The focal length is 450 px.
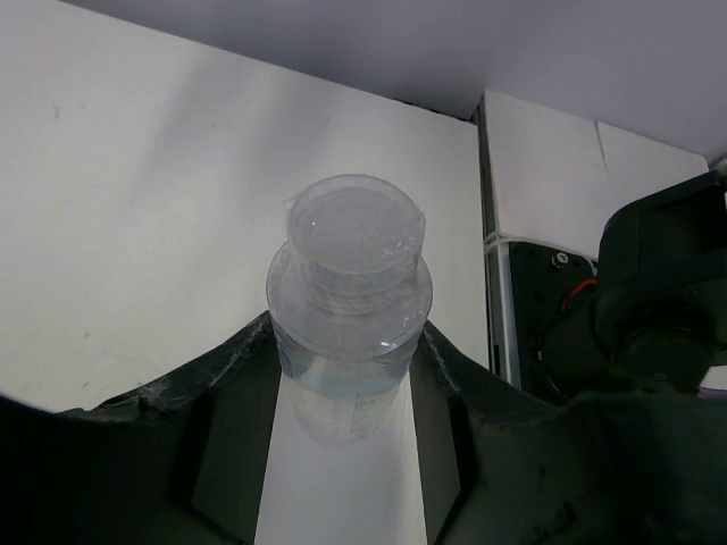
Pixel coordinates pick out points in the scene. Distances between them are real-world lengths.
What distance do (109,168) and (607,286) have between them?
0.313 metres

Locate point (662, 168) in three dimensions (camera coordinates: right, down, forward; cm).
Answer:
(31.5, -11.4, 46.5)

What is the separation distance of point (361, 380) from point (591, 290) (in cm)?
28.3

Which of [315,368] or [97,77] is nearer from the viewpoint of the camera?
[315,368]

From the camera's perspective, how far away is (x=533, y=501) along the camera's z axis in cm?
4.9

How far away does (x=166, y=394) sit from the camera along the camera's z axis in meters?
0.081

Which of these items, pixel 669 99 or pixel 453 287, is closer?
pixel 453 287

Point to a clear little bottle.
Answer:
(350, 300)

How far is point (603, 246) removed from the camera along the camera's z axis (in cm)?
23.7

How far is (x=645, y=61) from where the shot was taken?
1.356 ft

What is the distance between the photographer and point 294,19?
1.331 ft

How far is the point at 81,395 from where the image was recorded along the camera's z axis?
22.8cm

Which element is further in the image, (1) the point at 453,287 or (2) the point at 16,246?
(1) the point at 453,287

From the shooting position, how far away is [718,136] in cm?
47.5

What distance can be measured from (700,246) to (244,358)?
0.648ft

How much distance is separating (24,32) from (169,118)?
0.439ft

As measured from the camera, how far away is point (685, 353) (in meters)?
0.193

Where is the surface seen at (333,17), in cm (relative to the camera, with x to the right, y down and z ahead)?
(-2.7, -23.5, 40.1)
